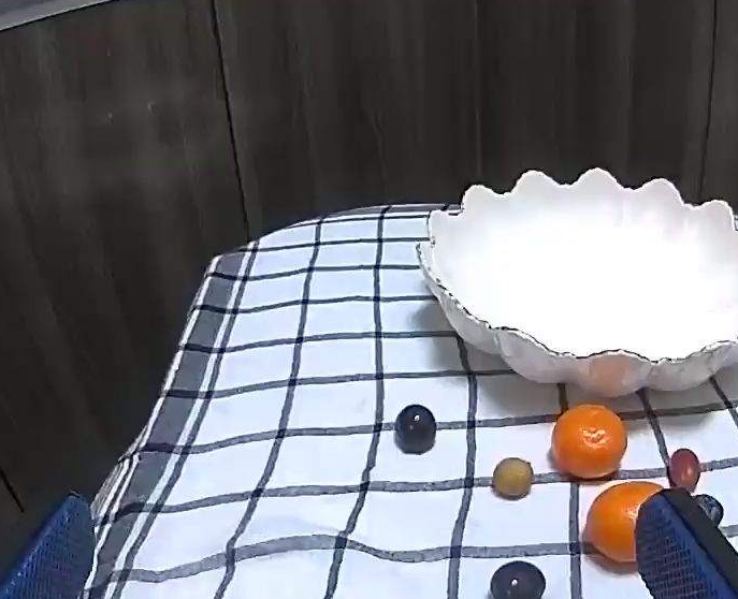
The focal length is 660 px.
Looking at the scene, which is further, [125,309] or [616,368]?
[125,309]

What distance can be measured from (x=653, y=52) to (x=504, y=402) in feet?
1.861

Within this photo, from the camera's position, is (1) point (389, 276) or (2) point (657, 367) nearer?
(2) point (657, 367)

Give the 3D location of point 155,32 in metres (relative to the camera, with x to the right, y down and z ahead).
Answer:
(-0.223, -0.280, 0.625)

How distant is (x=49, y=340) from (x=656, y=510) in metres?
0.690

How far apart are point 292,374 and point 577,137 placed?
622mm

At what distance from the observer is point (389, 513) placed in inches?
13.80

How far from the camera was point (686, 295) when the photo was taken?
0.501m

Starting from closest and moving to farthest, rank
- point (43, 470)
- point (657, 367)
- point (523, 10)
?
point (657, 367) → point (43, 470) → point (523, 10)

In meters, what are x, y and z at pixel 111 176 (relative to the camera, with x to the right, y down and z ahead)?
(-0.272, -0.130, 0.652)

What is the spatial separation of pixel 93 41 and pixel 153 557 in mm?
503

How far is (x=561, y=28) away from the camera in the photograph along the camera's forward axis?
83.2 cm

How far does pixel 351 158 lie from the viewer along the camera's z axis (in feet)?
2.859

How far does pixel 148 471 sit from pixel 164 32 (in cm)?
47.0

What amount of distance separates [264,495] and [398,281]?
257 mm

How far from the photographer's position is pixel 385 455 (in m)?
0.392

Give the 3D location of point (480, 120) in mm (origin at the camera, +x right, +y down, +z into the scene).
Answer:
(179, -286, 1019)

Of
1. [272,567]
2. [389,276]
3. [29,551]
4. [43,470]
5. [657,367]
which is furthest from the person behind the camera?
[43,470]

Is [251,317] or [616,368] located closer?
[616,368]

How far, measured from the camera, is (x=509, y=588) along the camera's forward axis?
277mm

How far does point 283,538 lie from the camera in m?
0.325

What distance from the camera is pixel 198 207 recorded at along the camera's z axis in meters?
0.738

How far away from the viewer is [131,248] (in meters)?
0.698
